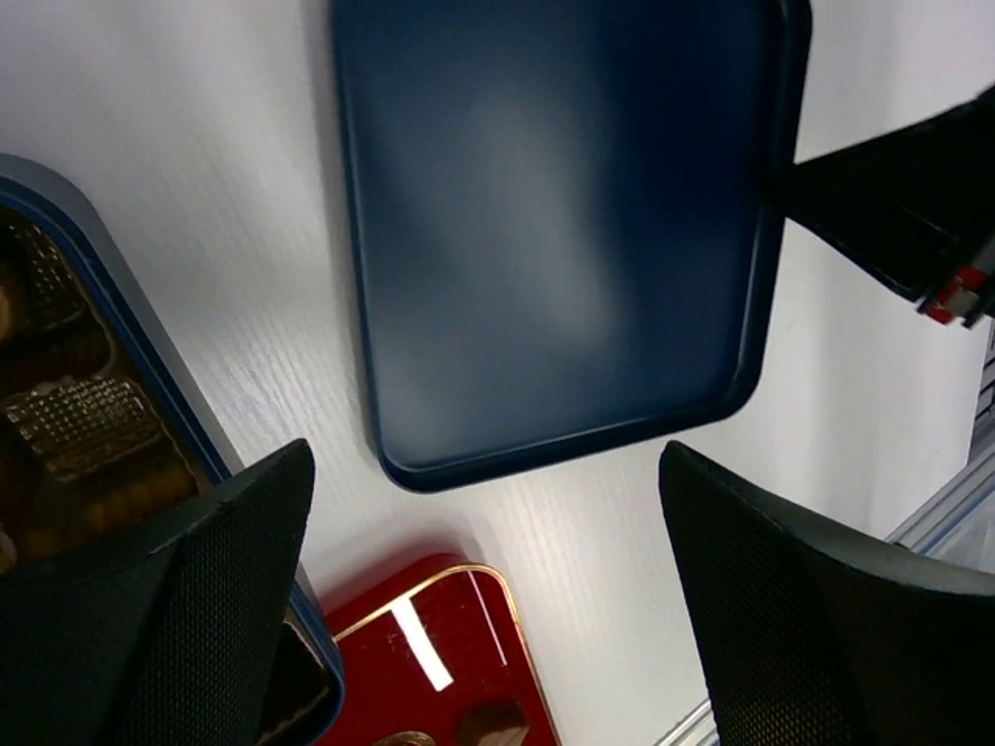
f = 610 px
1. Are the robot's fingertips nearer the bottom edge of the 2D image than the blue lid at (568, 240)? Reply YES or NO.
YES
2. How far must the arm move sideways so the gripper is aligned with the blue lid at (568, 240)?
right by 3.2 centimetres
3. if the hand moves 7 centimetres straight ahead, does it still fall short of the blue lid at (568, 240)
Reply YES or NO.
YES
